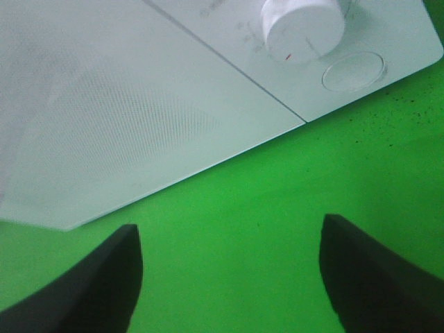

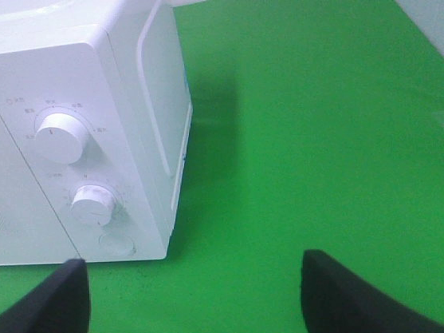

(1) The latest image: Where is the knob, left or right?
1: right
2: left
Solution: 2
